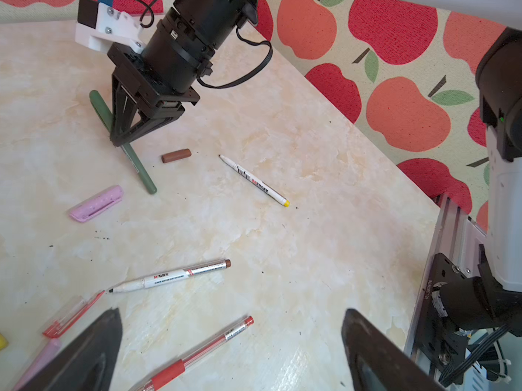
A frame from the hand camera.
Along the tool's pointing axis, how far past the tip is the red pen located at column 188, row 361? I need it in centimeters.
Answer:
about 7.8 cm
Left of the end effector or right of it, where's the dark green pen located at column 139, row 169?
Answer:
left
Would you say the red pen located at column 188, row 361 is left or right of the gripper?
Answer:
left
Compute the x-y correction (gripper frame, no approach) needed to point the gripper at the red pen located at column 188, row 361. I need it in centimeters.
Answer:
3.8 cm left, 16.4 cm down
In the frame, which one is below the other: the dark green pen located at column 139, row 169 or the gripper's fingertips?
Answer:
the gripper's fingertips
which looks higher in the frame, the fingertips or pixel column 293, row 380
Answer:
the fingertips
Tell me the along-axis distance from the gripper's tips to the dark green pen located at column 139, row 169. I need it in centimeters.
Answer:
about 23.0 cm
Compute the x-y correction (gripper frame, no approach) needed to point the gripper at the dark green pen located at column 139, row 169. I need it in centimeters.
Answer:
11.4 cm left, 4.5 cm down
